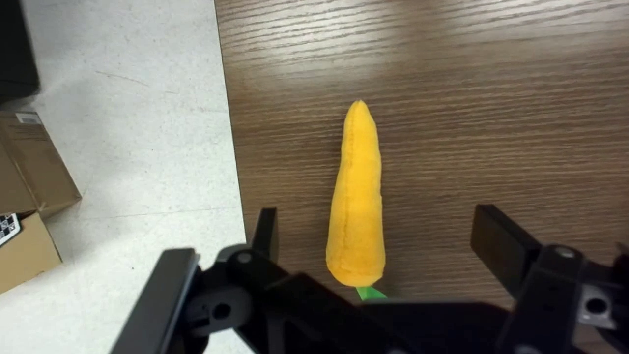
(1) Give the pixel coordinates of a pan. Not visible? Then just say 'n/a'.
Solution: n/a
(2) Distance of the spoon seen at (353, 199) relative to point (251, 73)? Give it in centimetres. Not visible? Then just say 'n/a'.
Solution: n/a
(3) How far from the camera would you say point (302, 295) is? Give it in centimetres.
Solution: About 8.9 cm.
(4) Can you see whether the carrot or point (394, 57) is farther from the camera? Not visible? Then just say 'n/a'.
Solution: Point (394, 57).
